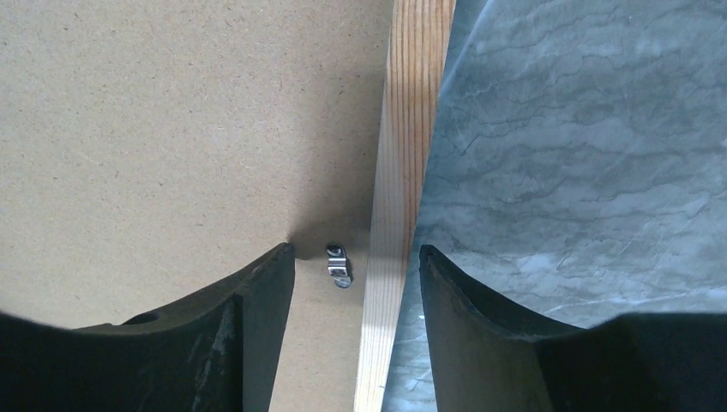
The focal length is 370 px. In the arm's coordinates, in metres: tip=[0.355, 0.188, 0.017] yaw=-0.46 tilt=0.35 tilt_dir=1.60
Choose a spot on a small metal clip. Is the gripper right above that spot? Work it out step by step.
Small metal clip: at (339, 272)
Spot straight below the gripper: (357, 246)
Error right in the image ~ -0.008 m
Error up in the image ~ -0.014 m
Image right, in the arm's axes = (cos(yaw), sin(yaw)) = (cos(-0.46), sin(-0.46)) = (0.896, -0.444)
Image up, in the arm's axes = (-sin(yaw), cos(yaw)) = (0.444, 0.896)
Move = error right * image right + error up * image up = -0.008 * (0.896, -0.444) + (-0.014) * (0.444, 0.896) = (-0.013, -0.009) m
Target = tip + move = (0.355, 0.188) + (-0.013, -0.009) = (0.342, 0.179) m
Length of the move = sqrt((-0.013)**2 + (-0.009)**2) = 0.016 m
Lined up (within 0.02 m)? 0.016 < 0.02, so yes
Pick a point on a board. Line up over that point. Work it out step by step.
Board: at (412, 102)
Spot straight below the gripper: (357, 246)
Error right in the image ~ 0.019 m
Error up in the image ~ 0.062 m
Image right, in the arm's axes = (cos(yaw), sin(yaw)) = (cos(-0.46), sin(-0.46)) = (0.896, -0.444)
Image up, in the arm's axes = (-sin(yaw), cos(yaw)) = (0.444, 0.896)
Move = error right * image right + error up * image up = 0.019 * (0.896, -0.444) + 0.062 * (0.444, 0.896) = (0.045, 0.047) m
Target = tip + move = (0.355, 0.188) + (0.045, 0.047) = (0.400, 0.235) m
Length of the move = sqrt(0.045**2 + 0.047**2) = 0.065 m
Lined up before moving (within 0.02 m)? 0.065 >= 0.02, so no
